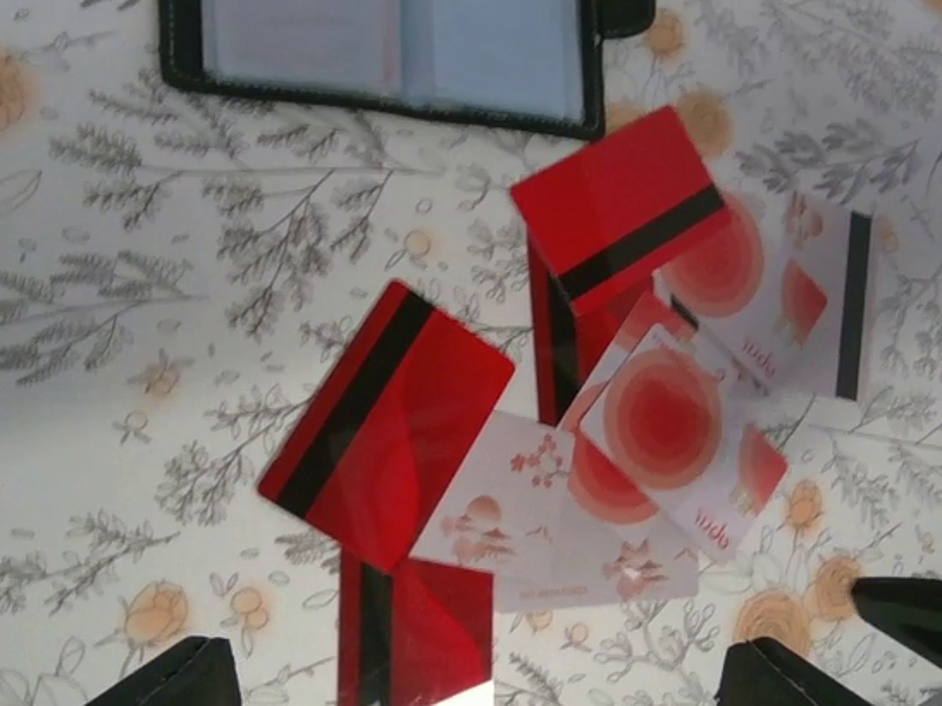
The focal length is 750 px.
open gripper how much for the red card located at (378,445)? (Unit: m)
0.053 meters.
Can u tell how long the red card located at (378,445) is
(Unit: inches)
3.3 inches.
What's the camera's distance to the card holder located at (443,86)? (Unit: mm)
252 millimeters.
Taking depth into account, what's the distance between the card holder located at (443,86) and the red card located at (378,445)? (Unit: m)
0.123 meters.
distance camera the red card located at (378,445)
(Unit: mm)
248 millimeters.
